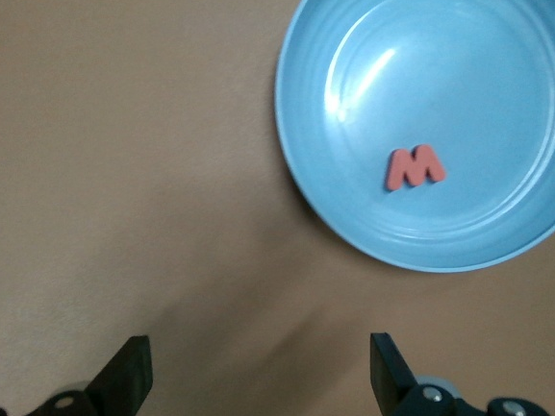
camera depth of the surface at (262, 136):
22.6 centimetres
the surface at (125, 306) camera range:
23.2 centimetres
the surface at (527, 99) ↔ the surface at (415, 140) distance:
7.5 centimetres
